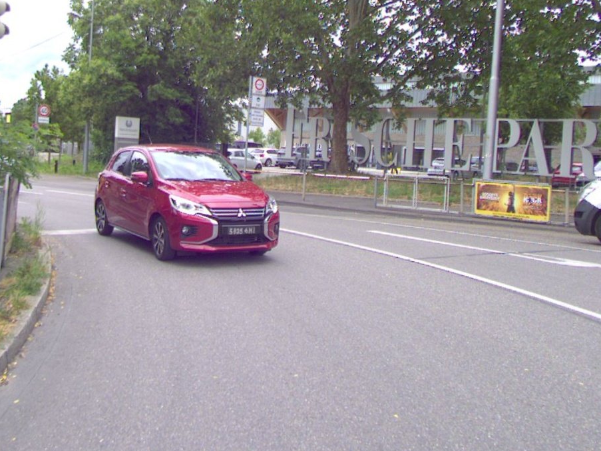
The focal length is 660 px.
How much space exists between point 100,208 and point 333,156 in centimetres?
2001

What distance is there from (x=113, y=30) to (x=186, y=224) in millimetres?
28966

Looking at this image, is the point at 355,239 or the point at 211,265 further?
the point at 355,239

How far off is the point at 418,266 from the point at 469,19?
71.2 feet

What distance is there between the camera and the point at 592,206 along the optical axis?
13.1m

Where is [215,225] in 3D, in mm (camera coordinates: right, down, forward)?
(-1059, 9, 8155)

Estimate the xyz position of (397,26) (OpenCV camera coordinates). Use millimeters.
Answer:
(3592, -7285, 25717)

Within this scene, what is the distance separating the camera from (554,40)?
63.6 ft

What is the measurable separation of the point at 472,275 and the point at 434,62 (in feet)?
74.0

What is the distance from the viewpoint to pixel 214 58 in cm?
2575

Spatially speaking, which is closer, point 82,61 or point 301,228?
point 301,228

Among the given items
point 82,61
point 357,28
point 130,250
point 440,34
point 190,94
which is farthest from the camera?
point 190,94

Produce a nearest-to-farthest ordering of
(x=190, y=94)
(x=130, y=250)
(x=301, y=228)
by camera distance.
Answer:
(x=130, y=250), (x=301, y=228), (x=190, y=94)

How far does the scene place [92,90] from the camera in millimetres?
34219

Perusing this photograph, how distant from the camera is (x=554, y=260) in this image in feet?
32.8

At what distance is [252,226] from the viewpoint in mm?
8476

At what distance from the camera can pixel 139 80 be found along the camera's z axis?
37061mm

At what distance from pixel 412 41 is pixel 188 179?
73.4 feet

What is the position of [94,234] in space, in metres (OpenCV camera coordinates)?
(-3.30, 0.16, 10.26)

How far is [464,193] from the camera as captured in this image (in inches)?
897

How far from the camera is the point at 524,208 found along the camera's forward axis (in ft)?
60.0

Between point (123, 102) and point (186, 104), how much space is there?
6.74m

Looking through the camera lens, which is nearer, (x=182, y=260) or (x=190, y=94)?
(x=182, y=260)
